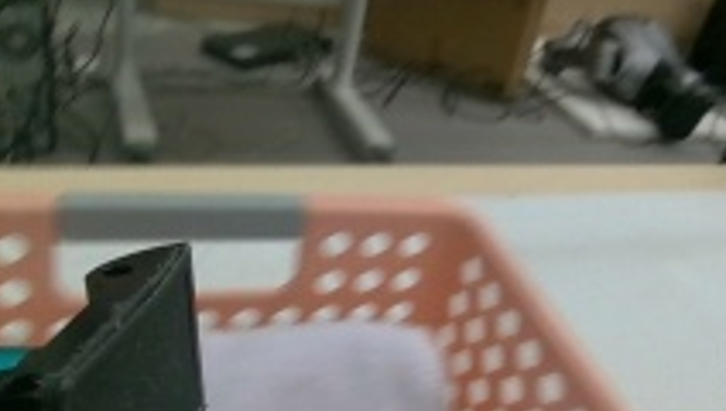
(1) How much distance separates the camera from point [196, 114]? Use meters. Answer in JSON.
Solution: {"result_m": 1.972}
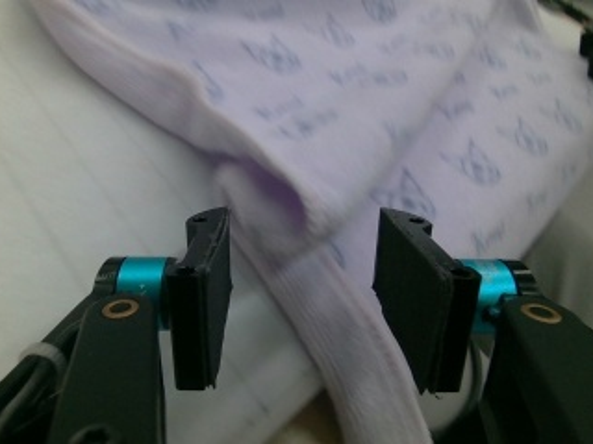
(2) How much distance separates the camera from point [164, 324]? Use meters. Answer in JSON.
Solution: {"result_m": 0.072}
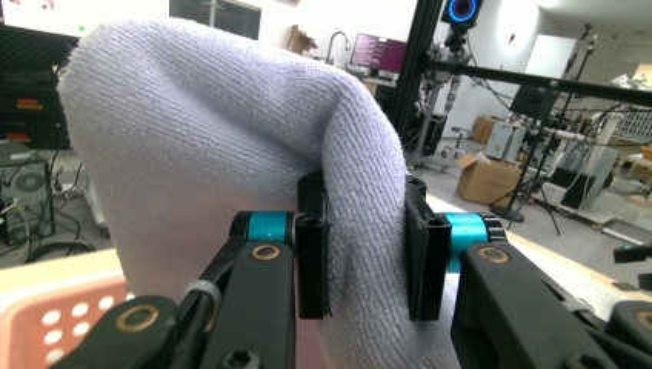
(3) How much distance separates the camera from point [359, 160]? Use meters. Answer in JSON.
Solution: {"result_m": 0.084}
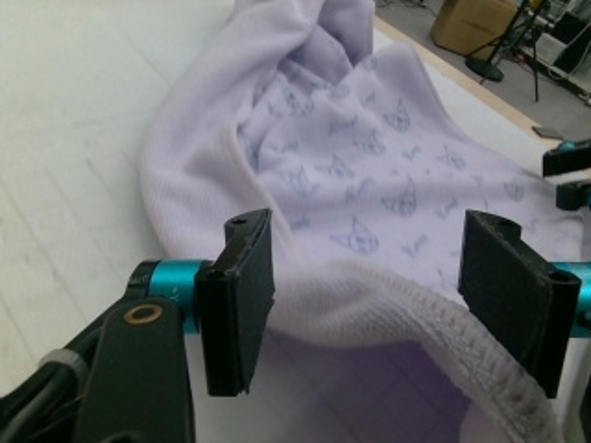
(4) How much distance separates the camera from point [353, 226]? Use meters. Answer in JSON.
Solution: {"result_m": 0.242}
